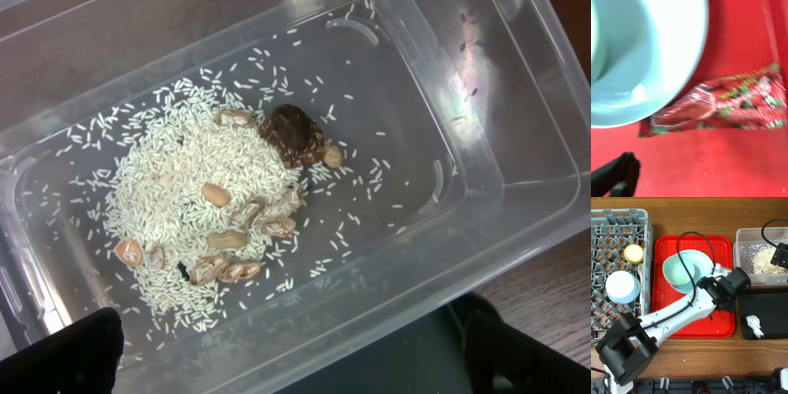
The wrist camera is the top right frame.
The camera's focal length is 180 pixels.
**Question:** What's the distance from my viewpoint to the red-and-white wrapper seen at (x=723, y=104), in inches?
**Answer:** 6 in

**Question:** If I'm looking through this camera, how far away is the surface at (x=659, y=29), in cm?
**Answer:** 17 cm

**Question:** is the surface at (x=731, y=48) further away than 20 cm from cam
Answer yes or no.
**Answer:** no

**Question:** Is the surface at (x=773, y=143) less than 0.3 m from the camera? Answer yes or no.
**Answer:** yes

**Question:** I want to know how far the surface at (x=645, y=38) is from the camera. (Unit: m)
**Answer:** 0.17 m

